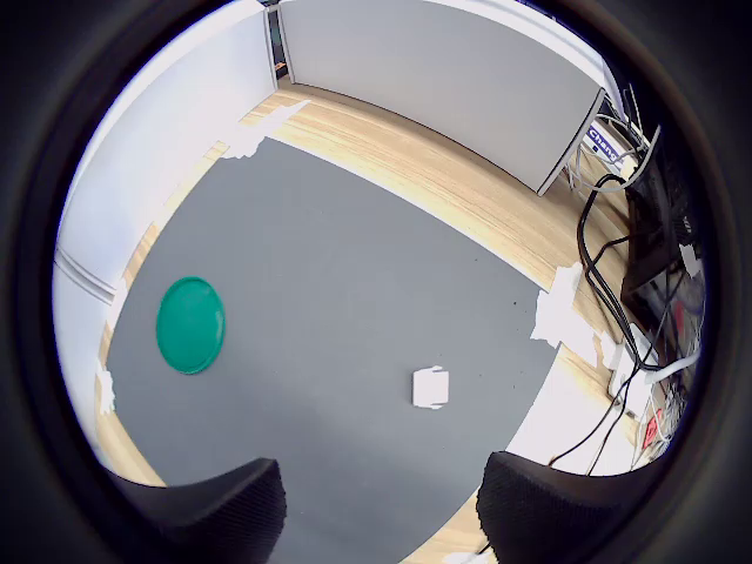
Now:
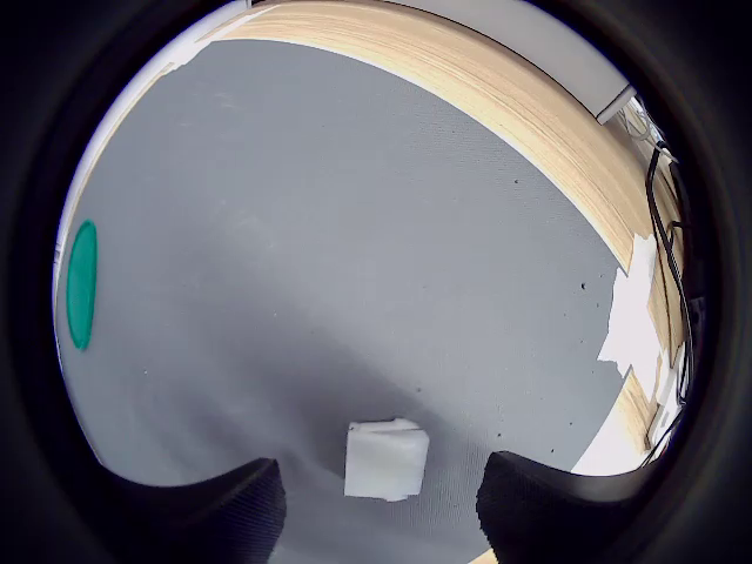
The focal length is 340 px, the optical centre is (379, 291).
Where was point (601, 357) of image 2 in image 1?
[532, 337]
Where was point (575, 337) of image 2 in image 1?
[512, 328]
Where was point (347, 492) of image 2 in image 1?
[414, 406]
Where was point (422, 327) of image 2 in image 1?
[438, 328]
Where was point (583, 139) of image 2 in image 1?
[521, 217]
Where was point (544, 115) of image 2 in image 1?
[496, 211]
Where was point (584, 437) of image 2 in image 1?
[534, 381]
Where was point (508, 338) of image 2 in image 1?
[476, 330]
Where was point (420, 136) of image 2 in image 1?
[430, 244]
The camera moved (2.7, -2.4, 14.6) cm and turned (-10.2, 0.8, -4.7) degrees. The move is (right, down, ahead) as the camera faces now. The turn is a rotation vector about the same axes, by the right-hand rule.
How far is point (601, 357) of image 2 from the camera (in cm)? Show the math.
Match in image 1: (532, 337)
Lens distortion: too large to triangulate
Depth by eye ≈ 10.3 cm
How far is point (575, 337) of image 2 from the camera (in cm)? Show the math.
Match in image 1: (512, 328)
Lens distortion: too large to triangulate
Depth by eye ≈ 10.4 cm
